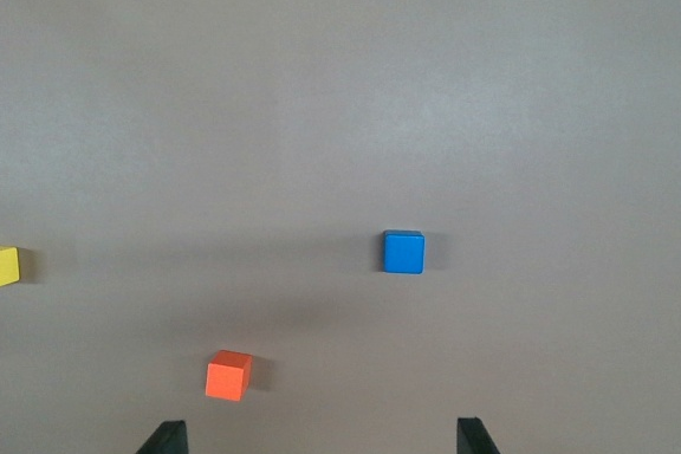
| forward gap from the fingertips along the gripper's axis to the blue block (centimetres) | 42.5 |
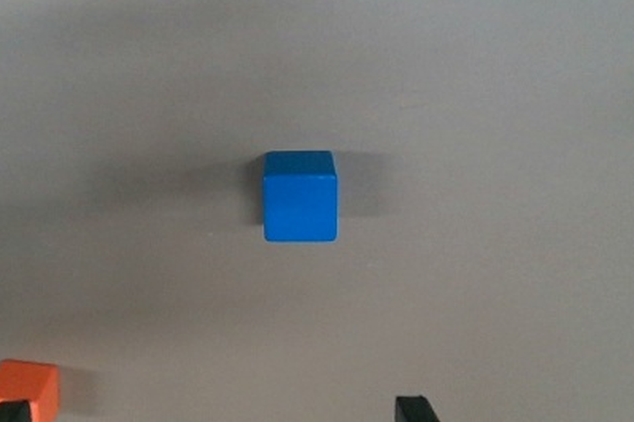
| forward gap from the fingertips along the gripper's axis to the orange-red cube (centimetres) | 33.6 |
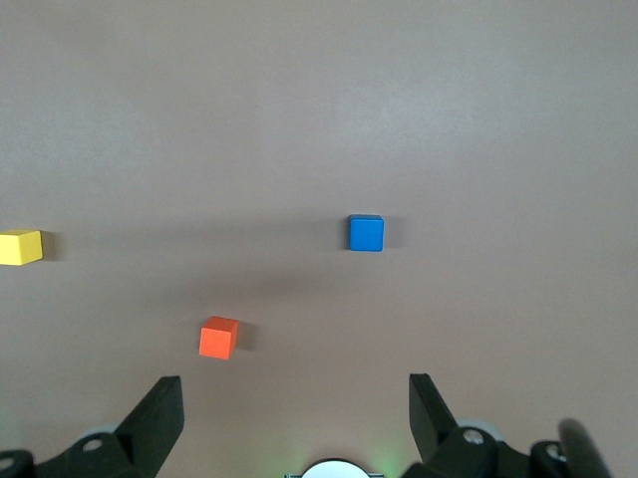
| forward gap from the fingertips along the gripper's axis to the blue block (centimetres) | 42.1 |
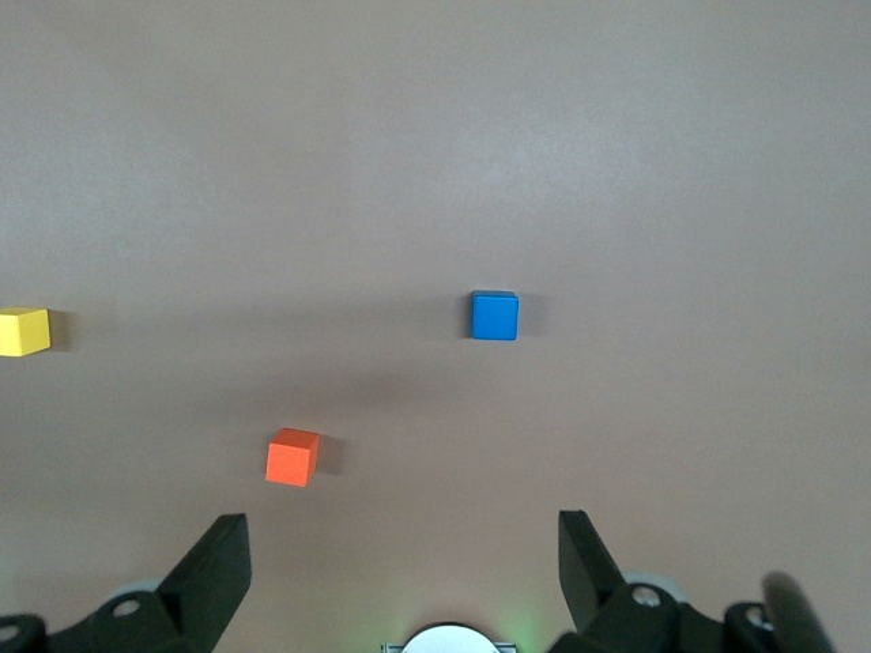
| forward gap from the fingertips along the gripper's axis to the blue block (centimetres) | 42.7 |
